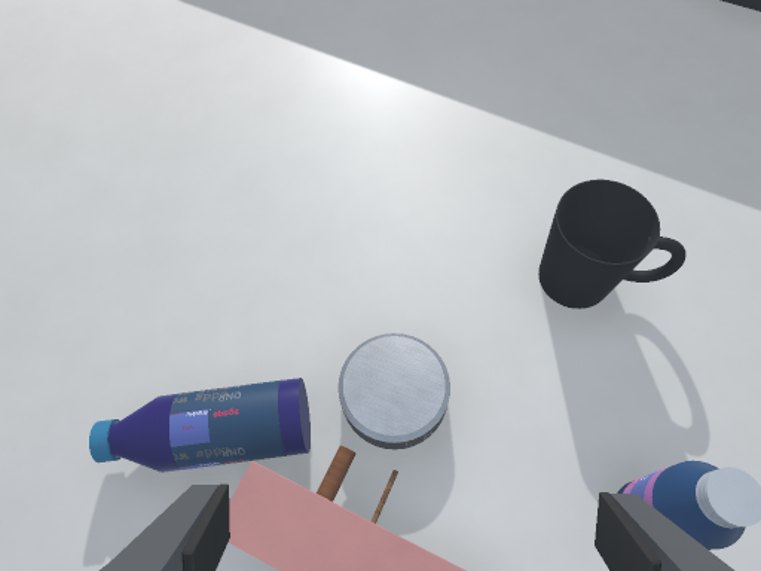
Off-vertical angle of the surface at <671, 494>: 26°
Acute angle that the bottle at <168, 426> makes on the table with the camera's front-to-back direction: 86°
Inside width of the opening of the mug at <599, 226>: 73 mm
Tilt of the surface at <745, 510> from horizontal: 0°
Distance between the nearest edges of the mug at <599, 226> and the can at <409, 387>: 116 mm
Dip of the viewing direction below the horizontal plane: 63°
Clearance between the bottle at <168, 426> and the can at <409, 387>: 26 mm
